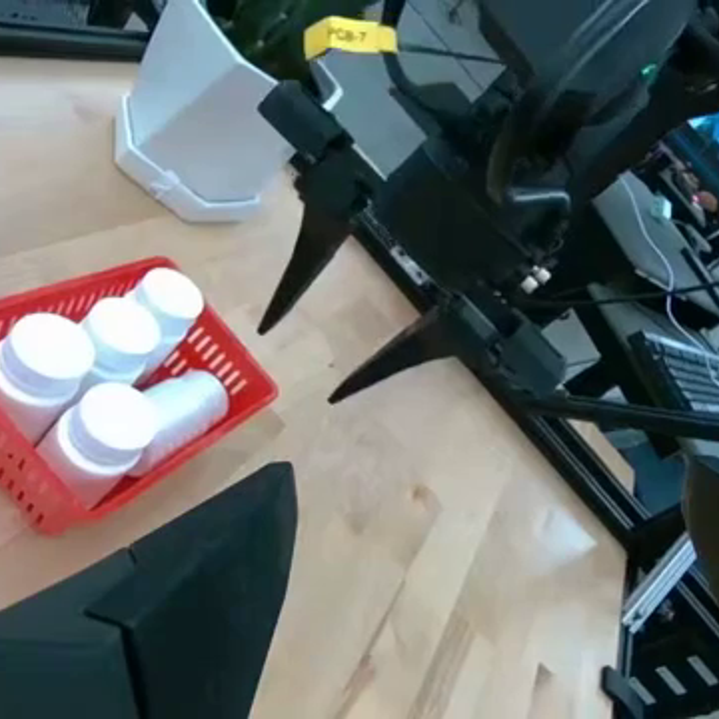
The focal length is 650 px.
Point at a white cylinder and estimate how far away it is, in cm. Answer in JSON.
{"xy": [36, 362], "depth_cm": 28.6}
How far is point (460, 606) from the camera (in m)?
0.503
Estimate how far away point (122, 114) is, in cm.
50.3
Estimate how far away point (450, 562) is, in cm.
52.5
